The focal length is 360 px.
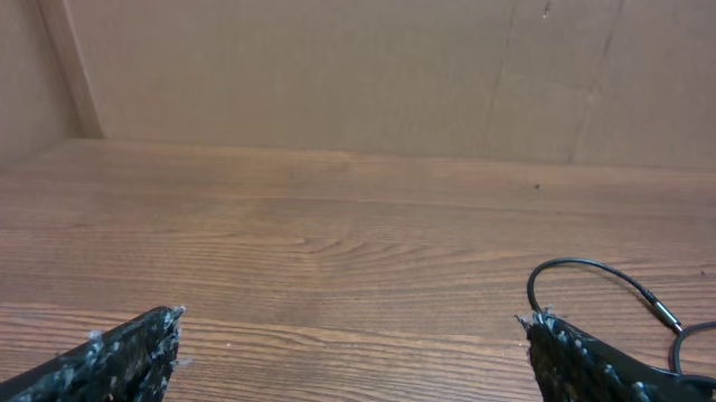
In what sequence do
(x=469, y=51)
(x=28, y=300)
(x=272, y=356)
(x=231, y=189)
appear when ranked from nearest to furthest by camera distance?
(x=272, y=356) < (x=28, y=300) < (x=231, y=189) < (x=469, y=51)

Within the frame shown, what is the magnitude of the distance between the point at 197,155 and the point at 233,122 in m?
0.082

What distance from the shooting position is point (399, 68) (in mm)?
554

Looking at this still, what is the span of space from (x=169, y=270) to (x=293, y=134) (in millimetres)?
331

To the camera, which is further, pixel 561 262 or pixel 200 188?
pixel 200 188

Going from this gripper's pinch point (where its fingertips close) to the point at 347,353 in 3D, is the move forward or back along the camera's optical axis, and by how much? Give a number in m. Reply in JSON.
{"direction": "forward", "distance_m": 0.183}

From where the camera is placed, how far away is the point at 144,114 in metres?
0.622

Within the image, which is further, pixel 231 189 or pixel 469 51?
pixel 469 51

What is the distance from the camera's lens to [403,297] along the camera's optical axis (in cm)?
33.0

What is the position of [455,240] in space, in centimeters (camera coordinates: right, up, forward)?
(10.7, -4.3, 40.7)

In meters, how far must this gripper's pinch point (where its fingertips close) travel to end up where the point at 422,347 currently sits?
0.211

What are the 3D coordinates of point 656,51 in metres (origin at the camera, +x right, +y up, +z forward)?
(0.427, 0.216, 0.518)

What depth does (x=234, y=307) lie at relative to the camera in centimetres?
31.5

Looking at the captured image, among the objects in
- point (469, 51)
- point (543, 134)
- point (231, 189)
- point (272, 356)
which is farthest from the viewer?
point (543, 134)

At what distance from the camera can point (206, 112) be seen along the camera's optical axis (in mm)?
612

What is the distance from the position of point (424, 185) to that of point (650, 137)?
390mm

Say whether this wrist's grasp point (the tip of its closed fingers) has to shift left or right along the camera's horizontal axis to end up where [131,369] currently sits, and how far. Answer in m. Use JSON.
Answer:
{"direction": "left", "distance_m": 0.049}

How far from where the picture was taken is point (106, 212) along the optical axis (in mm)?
439

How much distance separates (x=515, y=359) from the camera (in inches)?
10.88

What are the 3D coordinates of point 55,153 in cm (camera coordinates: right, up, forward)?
(-49.7, 7.9, 58.6)

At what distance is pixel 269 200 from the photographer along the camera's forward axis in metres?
0.474

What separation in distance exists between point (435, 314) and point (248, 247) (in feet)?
0.668

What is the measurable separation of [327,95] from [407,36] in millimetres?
151

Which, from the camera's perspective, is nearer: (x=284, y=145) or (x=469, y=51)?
(x=469, y=51)

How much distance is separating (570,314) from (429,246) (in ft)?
0.473

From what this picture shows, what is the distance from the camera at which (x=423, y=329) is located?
0.979ft

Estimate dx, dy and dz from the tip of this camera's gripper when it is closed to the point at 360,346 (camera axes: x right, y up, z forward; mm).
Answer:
(2, -80, 188)
